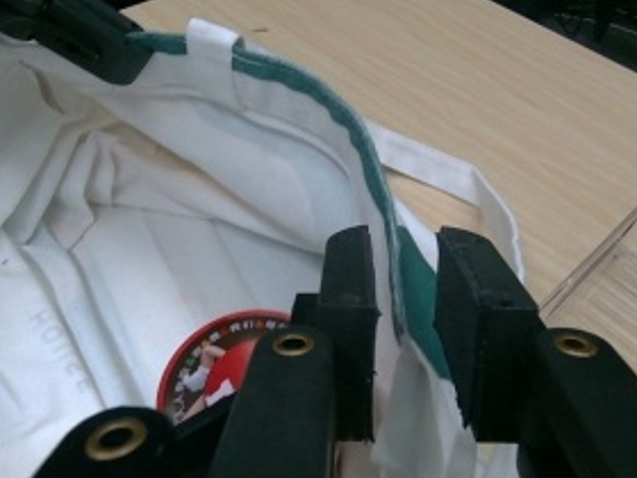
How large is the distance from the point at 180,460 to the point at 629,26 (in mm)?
2001

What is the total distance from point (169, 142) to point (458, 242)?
0.637 feet

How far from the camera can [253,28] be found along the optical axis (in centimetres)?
45.3

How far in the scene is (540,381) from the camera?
65 millimetres

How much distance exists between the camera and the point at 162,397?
0.564 feet

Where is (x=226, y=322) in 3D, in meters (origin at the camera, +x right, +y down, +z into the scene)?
(-0.034, 0.031, 0.190)

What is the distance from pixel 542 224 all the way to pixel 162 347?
0.240 meters

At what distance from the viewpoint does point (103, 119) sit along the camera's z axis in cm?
31.3

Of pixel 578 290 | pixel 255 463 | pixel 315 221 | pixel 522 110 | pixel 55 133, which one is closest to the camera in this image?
pixel 255 463

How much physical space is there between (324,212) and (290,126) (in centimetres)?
4.0

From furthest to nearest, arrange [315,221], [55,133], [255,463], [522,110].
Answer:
[522,110]
[55,133]
[315,221]
[255,463]

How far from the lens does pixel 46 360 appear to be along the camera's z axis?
0.793 ft

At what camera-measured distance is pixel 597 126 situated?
370 millimetres

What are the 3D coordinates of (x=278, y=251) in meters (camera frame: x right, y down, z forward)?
(-0.023, 0.007, 0.299)

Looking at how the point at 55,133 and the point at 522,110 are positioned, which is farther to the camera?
the point at 522,110

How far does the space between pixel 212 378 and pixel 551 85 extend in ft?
1.225

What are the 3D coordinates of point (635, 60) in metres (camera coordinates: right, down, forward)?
(0.997, -0.563, 1.462)

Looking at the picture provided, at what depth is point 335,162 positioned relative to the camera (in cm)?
20.6

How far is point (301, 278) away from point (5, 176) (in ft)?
0.572

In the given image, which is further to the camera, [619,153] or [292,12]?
[292,12]

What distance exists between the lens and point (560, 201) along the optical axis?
1.059 feet

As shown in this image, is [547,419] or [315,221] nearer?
[547,419]

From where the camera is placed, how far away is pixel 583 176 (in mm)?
337
